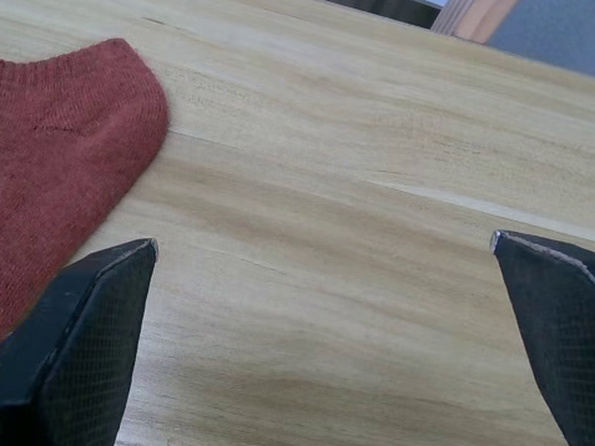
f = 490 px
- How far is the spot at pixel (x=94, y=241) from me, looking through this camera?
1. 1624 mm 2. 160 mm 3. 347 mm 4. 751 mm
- 2.
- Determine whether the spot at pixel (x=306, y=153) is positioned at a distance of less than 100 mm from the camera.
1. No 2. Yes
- 1.
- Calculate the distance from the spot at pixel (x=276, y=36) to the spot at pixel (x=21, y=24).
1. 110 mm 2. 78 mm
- 1.
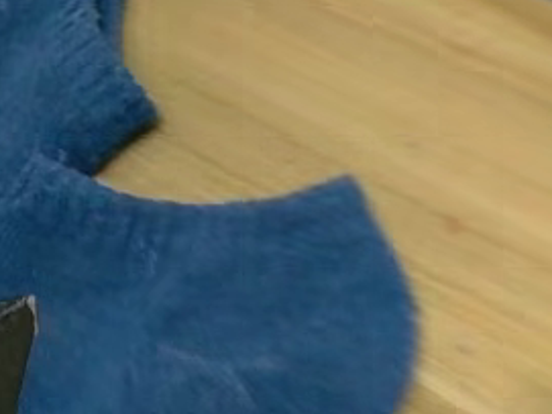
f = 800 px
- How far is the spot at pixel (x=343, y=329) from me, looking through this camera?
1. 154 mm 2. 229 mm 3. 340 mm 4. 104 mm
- 1.
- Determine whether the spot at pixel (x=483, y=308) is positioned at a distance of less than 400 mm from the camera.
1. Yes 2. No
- 1.
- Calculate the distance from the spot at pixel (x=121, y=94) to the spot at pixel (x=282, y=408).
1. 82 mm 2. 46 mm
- 1.
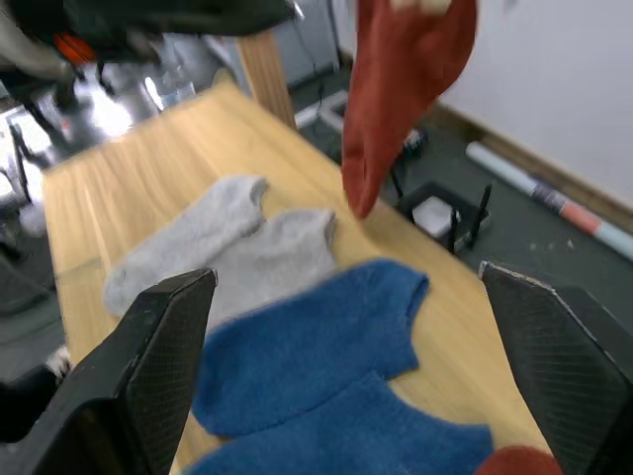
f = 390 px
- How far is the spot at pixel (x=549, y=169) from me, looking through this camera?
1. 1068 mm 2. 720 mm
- 1.
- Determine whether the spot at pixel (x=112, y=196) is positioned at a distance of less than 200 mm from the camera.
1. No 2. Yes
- 1.
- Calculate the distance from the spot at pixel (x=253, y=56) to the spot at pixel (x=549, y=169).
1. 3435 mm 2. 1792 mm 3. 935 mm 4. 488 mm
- 3.
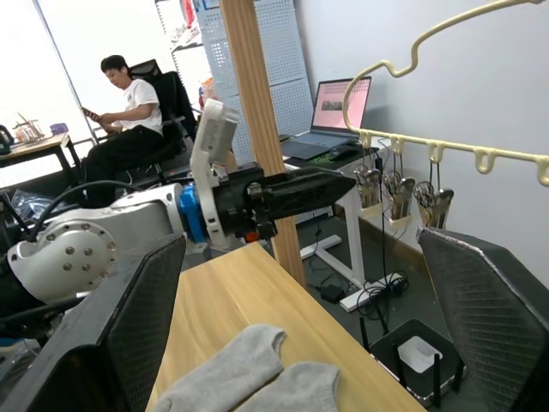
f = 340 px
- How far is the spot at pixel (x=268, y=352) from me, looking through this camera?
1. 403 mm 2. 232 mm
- 1.
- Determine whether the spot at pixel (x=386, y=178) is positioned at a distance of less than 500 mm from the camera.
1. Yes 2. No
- 1.
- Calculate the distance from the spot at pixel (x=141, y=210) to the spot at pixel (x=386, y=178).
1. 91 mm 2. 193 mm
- 2.
